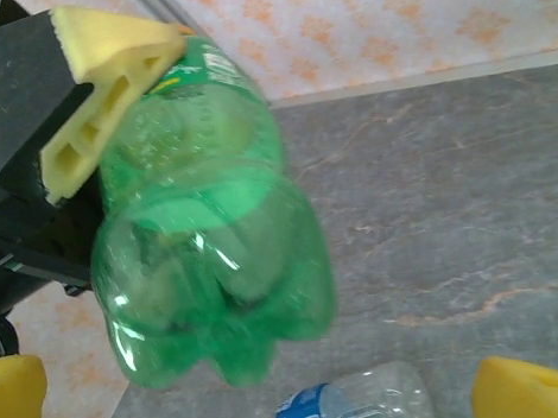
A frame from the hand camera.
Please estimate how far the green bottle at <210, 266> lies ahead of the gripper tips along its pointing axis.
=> 0.6 in
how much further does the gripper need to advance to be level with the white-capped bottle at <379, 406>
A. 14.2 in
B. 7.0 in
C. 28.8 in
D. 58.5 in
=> B
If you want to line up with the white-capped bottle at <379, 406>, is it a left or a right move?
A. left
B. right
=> B
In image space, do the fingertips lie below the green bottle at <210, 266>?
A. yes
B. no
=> A
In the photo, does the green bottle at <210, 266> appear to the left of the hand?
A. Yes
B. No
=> A
